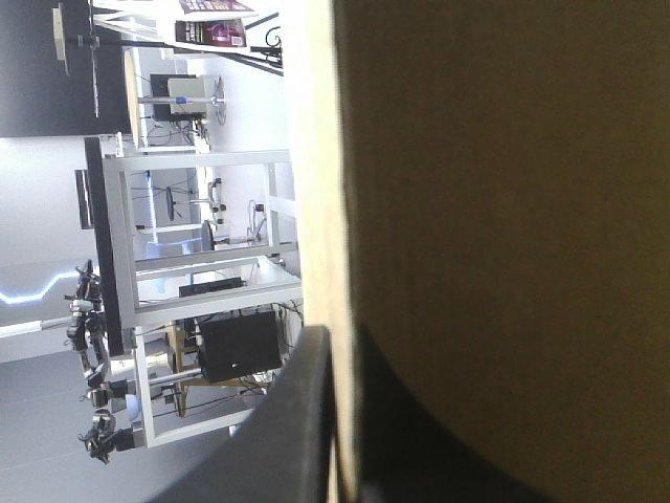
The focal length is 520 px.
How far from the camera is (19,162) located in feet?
13.108

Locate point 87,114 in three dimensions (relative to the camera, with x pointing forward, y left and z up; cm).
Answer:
(408.1, 190.2, 86.5)

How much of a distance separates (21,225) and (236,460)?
465.1 centimetres

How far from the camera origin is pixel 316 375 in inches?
3.63

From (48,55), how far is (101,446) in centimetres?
284.6

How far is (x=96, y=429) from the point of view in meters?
2.629

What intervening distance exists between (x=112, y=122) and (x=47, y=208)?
844 mm

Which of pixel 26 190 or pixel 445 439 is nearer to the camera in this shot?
pixel 445 439

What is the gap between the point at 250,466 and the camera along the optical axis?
2.60 inches

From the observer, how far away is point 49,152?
4.067m

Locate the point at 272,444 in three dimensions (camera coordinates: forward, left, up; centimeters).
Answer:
(7.2, 0.8, -3.0)

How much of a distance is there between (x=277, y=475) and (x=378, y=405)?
0.076ft

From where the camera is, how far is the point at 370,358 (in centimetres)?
9.6

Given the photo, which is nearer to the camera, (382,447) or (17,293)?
(382,447)

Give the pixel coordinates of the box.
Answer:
[503, 252]

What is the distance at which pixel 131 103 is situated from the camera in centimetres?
418.0

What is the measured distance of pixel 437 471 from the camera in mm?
64

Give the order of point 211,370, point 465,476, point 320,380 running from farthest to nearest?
point 211,370, point 320,380, point 465,476
